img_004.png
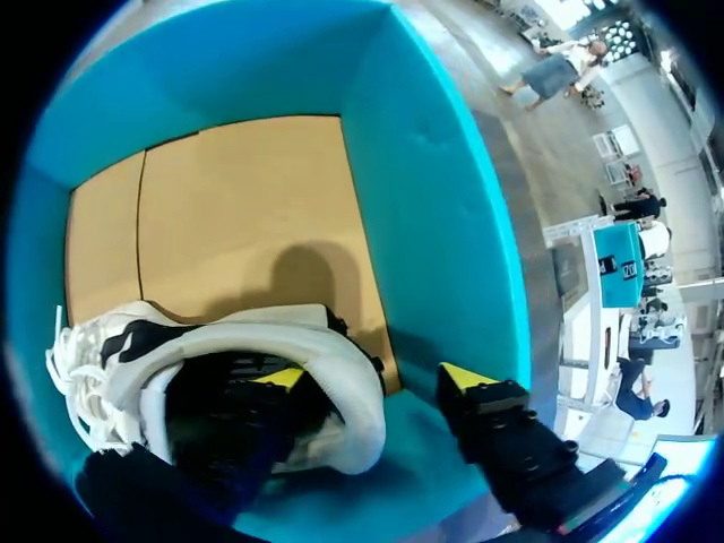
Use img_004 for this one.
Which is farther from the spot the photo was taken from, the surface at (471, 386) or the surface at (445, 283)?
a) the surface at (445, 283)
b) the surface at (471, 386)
a) the surface at (445, 283)

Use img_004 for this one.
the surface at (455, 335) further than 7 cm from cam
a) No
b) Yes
b) Yes

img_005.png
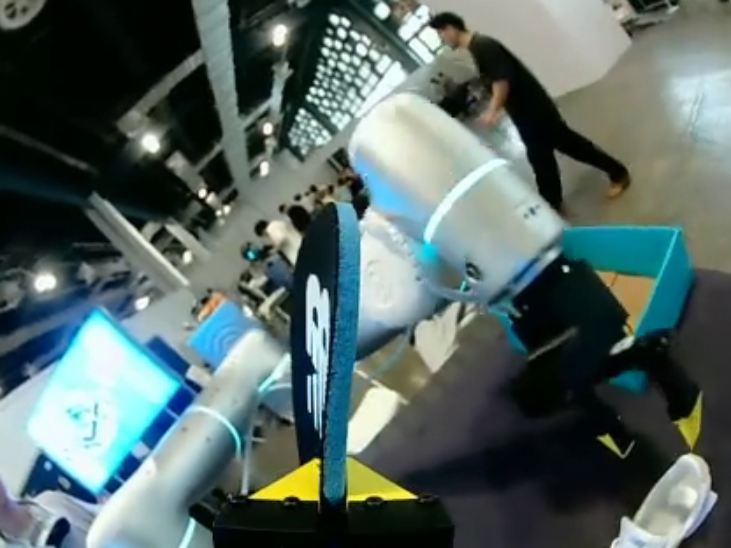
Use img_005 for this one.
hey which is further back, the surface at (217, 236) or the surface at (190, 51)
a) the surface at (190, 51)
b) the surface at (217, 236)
b) the surface at (217, 236)

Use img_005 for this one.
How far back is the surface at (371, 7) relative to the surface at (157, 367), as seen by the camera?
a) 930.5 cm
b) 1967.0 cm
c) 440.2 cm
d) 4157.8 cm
c) 440.2 cm

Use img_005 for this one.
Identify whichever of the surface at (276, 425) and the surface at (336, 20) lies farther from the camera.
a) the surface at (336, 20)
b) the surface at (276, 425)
a) the surface at (336, 20)

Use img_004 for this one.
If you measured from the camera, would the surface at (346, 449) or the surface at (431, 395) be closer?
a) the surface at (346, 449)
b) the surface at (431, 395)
a) the surface at (346, 449)

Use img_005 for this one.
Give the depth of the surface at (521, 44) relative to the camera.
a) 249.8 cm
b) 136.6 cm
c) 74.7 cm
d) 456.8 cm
d) 456.8 cm

